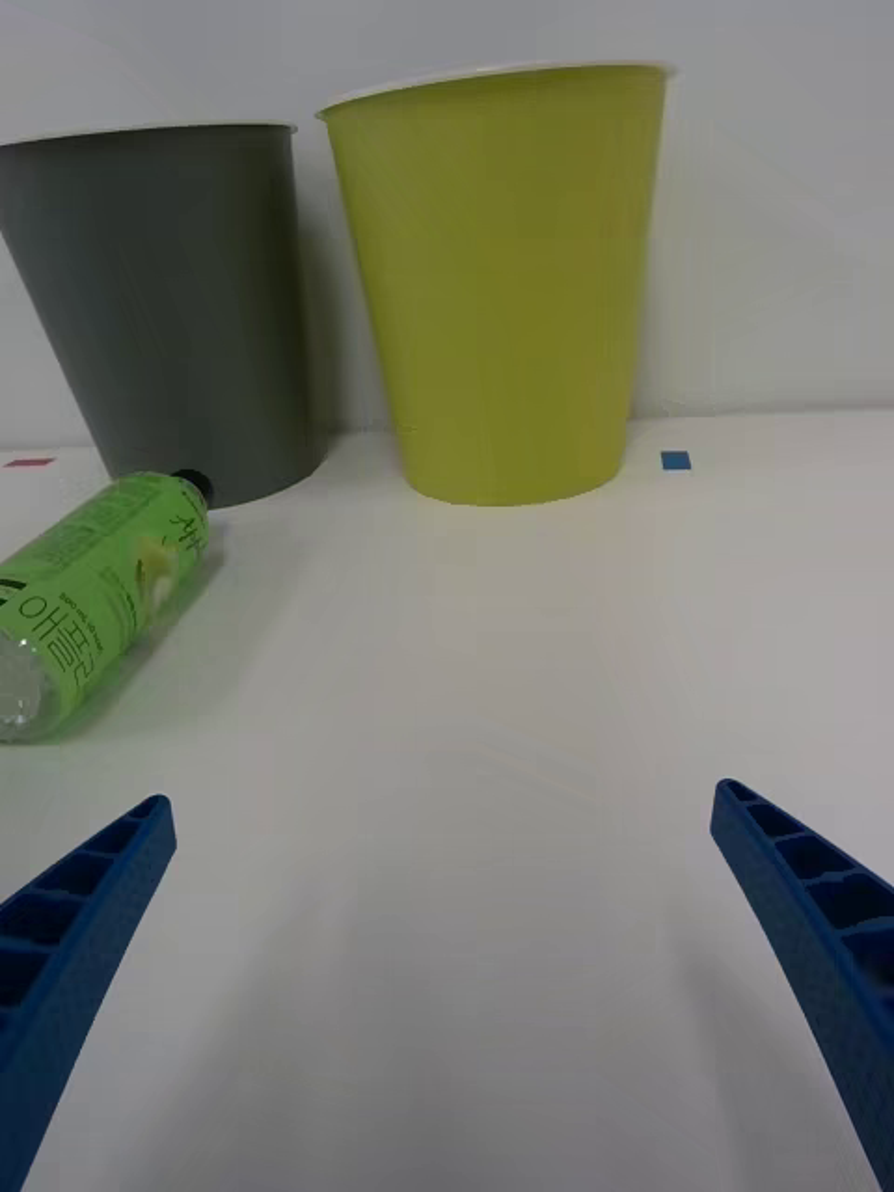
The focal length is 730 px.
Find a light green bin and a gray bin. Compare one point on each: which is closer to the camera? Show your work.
Light green bin: pixel (503, 282), depth ~ 39.4 cm
Gray bin: pixel (177, 315), depth ~ 44.3 cm
Comparison: 39.4 < 44.3
Answer: light green bin
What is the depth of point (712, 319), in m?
0.561
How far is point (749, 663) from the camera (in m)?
0.300
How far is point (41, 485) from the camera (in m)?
0.602
